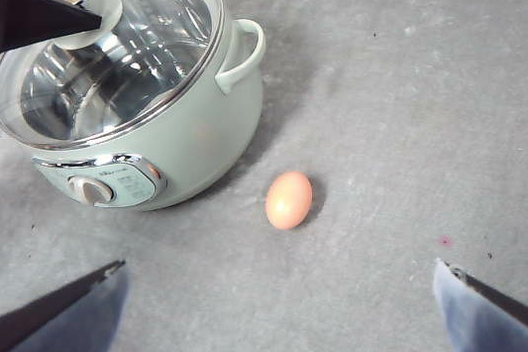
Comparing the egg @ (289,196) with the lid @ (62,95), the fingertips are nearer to the egg.
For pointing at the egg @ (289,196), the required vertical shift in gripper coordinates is down.
